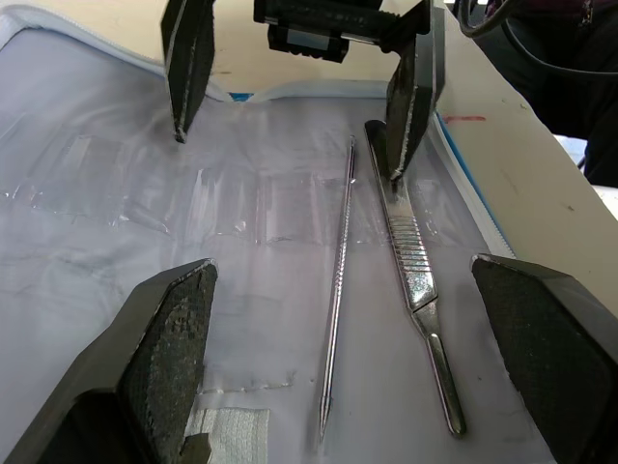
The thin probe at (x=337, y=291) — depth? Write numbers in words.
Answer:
Ten centimetres.
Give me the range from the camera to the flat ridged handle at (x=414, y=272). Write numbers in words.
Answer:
Ten centimetres.
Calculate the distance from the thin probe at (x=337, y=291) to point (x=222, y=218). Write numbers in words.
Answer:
Four centimetres.
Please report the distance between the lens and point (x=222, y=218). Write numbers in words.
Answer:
Eleven centimetres.
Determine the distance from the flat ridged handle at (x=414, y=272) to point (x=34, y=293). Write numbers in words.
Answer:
Ten centimetres.
